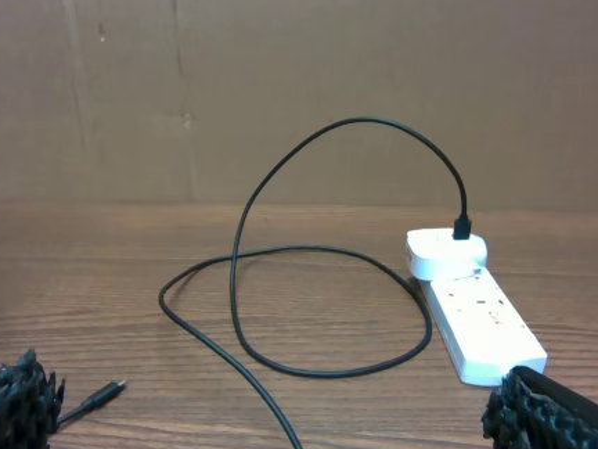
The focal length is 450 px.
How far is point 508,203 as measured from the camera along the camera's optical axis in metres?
0.612

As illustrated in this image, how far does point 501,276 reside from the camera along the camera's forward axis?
46.3cm

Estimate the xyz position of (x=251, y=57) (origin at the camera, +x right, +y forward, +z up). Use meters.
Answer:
(-0.059, 0.551, 0.206)

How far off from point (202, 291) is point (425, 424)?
237 millimetres

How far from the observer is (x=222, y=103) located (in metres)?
0.577

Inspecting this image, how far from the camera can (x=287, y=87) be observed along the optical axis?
22.21 inches

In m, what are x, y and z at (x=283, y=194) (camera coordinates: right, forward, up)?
(-0.023, 0.627, 0.042)

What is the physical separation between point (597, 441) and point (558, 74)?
575mm

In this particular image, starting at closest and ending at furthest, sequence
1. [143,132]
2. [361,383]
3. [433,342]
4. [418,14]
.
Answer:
[361,383] → [433,342] → [418,14] → [143,132]

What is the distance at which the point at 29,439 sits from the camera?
3.22 inches

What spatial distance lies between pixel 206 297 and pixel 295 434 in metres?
0.176

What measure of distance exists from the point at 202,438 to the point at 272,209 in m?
0.357

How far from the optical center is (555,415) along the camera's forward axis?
3.15 inches

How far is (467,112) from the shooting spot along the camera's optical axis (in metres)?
0.564

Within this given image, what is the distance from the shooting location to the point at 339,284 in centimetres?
45.2

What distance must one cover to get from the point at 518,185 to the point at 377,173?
18.6 centimetres

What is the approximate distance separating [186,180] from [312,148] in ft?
0.598

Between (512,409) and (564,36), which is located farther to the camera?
(564,36)

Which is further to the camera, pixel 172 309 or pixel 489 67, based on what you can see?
pixel 489 67

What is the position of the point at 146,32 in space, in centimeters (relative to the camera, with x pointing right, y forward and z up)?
(-18.9, 54.5, 23.7)

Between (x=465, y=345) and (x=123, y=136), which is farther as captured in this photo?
(x=123, y=136)

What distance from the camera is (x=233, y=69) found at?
558 mm

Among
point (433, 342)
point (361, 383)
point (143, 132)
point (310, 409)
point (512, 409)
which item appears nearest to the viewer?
point (512, 409)
